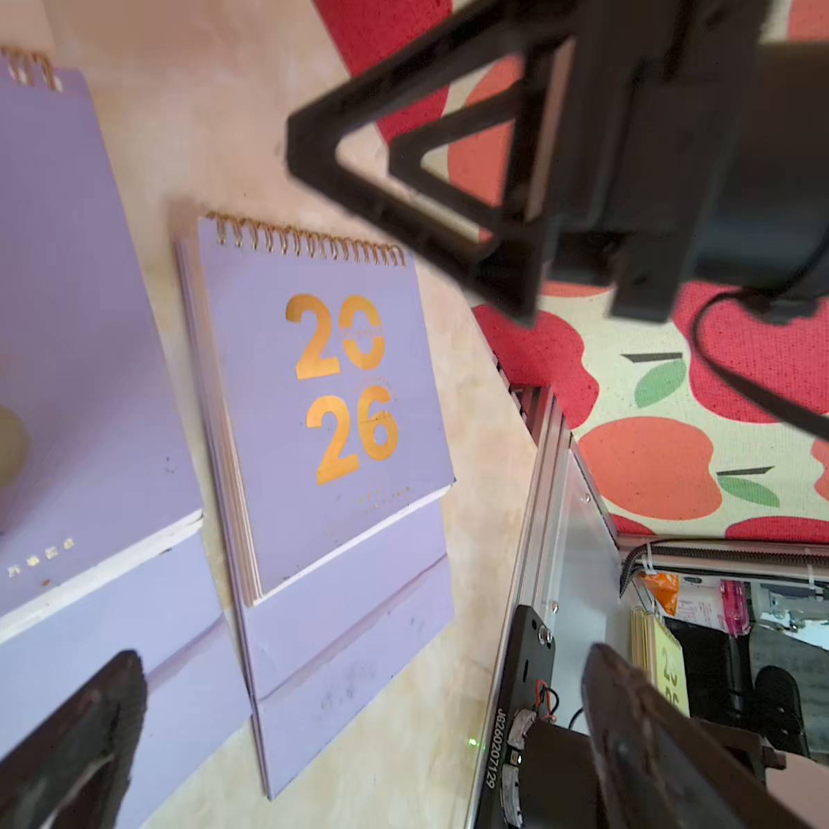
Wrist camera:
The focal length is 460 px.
the lilac cover located at 100,479 offset left or right of the jaws (mm; count right as positive): -78
the lilac cover located at 100,479 ahead of fingertips along the gripper's axis (mm): 54
